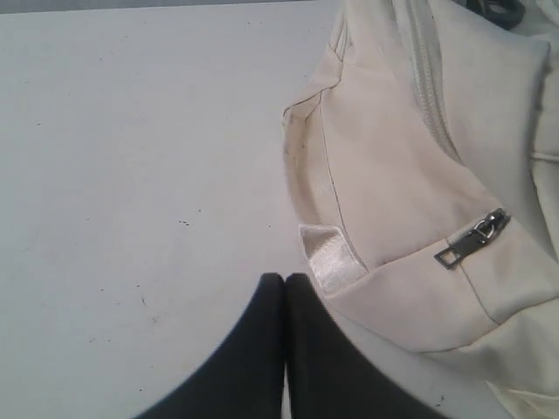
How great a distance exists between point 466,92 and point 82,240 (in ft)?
0.814

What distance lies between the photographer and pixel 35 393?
8.37 inches

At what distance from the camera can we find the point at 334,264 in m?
0.251

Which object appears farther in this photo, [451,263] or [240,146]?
[240,146]

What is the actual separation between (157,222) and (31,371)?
0.373 feet

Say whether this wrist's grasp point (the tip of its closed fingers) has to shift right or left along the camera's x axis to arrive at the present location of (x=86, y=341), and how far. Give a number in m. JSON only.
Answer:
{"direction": "left", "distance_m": 0.104}

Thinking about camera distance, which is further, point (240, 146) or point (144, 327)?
point (240, 146)

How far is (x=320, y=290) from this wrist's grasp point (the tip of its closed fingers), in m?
0.143

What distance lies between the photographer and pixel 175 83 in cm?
45.3

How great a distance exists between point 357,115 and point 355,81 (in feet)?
0.088

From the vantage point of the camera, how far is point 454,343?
0.651 feet

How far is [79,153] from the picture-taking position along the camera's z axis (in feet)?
1.181

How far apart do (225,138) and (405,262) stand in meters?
0.211

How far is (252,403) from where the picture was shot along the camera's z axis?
62mm

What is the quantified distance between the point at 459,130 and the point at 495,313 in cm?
8.5

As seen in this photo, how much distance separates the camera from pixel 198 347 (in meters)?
0.231

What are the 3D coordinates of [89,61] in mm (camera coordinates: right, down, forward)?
(-213, -145, 489)

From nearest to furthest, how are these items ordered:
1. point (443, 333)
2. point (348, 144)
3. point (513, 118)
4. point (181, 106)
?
point (513, 118) < point (443, 333) < point (348, 144) < point (181, 106)

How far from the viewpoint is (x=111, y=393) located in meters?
0.213

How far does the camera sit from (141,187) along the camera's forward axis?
328 millimetres

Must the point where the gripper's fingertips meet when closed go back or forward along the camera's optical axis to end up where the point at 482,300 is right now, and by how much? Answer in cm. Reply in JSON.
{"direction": "forward", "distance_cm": 6.9}

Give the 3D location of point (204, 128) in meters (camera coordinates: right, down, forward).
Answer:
(-0.066, -0.055, 0.389)

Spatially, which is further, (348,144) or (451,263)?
(348,144)

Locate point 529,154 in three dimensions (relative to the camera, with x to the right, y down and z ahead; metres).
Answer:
(0.077, -0.011, 0.133)

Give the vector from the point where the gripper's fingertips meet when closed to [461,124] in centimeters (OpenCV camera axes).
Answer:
(6.3, -5.5, 3.2)

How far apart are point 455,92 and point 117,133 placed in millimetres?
310

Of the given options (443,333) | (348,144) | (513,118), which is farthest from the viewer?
(348,144)
